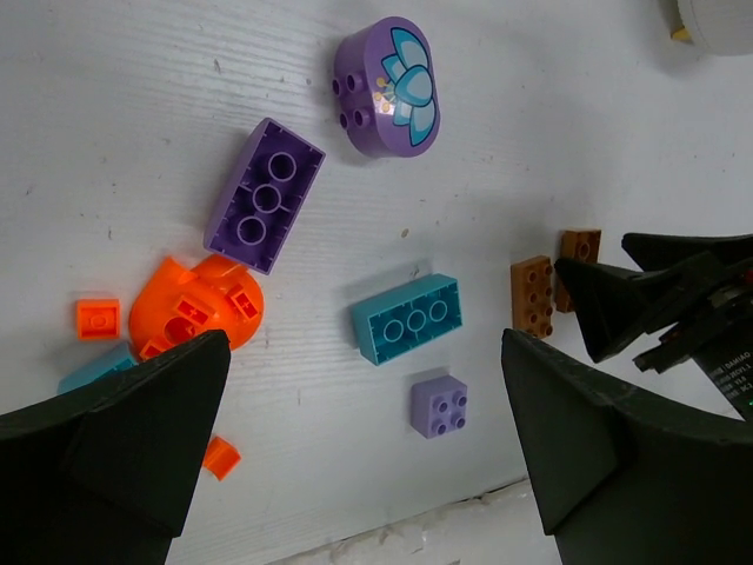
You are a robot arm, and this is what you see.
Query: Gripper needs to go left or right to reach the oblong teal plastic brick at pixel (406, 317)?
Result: Right.
